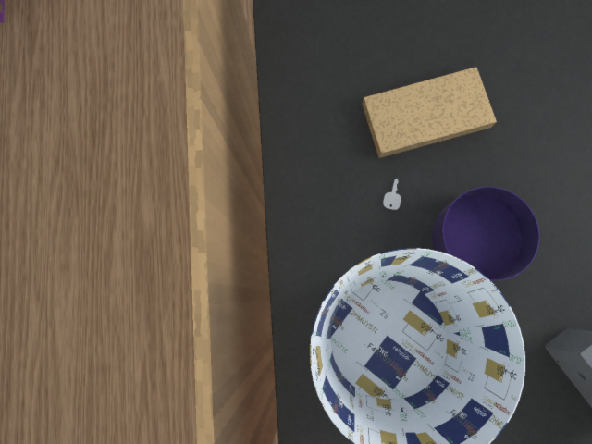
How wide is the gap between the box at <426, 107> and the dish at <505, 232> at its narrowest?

9.4 centimeters

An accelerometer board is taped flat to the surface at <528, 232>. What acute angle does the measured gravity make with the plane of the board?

1°

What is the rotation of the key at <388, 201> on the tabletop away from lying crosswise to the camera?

75°

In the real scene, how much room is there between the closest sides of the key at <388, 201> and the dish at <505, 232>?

5.9 centimeters

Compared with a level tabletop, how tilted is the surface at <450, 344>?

80°

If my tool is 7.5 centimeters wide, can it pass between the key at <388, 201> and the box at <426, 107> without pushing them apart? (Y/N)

N

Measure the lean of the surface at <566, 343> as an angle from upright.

0°

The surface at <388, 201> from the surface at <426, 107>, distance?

15.5 centimeters

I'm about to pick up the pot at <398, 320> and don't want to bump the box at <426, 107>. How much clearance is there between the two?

18.5 centimeters

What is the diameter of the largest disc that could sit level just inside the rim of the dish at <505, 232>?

13.0 centimeters

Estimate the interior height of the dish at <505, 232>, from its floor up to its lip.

5.4 centimeters

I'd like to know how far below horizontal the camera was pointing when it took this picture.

81°

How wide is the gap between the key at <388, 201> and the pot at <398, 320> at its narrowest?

10.7 centimeters

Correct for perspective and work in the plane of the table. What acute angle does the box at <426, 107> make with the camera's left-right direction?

15°

